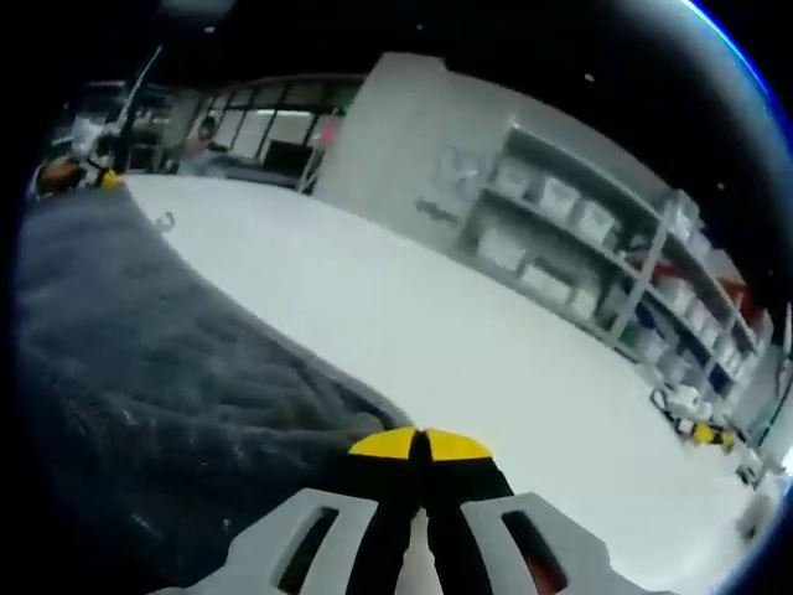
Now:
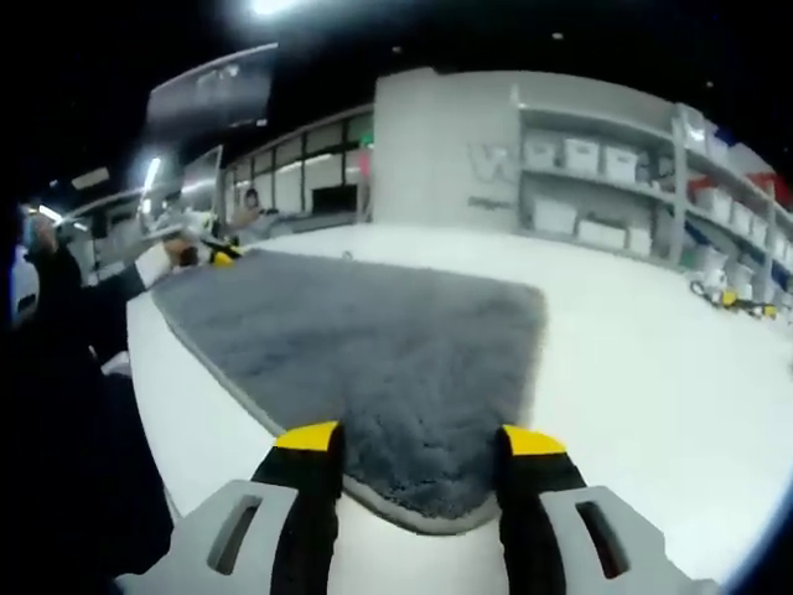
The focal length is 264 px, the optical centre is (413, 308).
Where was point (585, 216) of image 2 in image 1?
[534, 259]
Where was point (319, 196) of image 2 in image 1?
[275, 149]
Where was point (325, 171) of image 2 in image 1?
[292, 126]
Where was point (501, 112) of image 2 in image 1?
[491, 127]
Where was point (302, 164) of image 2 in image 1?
[275, 112]
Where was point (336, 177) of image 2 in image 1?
[299, 136]
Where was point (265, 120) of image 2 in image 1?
[213, 28]
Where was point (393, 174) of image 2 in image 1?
[353, 150]
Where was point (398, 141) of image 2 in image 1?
[372, 120]
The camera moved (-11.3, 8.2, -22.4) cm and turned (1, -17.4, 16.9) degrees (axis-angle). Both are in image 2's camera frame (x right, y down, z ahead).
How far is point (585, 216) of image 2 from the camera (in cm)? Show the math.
Same point in image 1: (534, 259)
Lens distortion: too large to triangulate
Depth by eye: about 210.1 cm
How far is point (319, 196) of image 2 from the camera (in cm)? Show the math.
Same point in image 1: (275, 149)
Lens distortion: too large to triangulate
Depth by eye: about 368.3 cm
